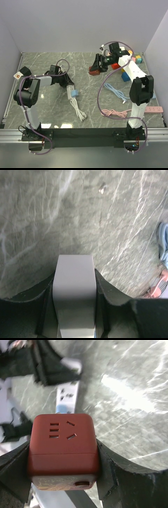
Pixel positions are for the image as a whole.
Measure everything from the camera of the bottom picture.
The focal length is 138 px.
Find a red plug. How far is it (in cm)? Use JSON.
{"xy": [62, 444], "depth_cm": 10.7}
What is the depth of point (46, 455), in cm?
10.2
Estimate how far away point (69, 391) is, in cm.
34.3
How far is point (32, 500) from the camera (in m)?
1.027
